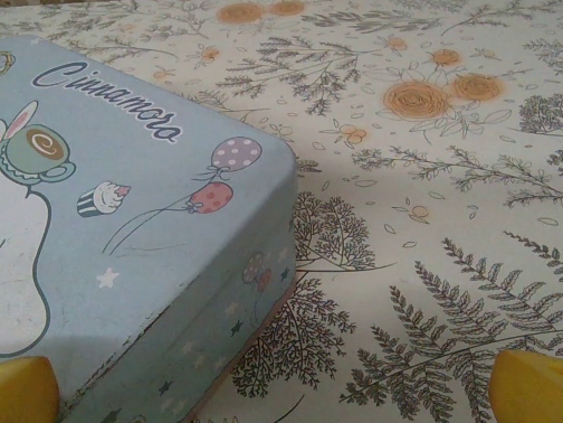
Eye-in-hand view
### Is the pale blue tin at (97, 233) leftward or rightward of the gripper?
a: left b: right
a

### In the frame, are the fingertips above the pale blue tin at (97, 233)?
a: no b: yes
a

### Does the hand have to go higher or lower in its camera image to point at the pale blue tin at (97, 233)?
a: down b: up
b

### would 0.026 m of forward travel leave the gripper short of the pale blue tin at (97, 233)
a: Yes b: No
a

